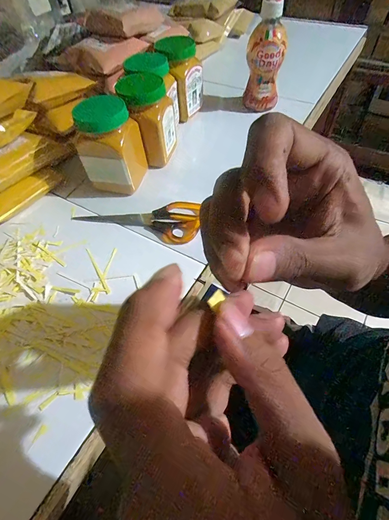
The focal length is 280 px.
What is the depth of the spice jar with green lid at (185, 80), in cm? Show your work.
Opposite edges: (168, 36), (196, 113)
Physical size ≈ 13.5 cm
Size in pixels = √((196 - 168)² + (113 - 36)²) = 82 px
Distance = focal length × physical size / size in pixels = 280 × 13.5 / 82 = 46.1 cm
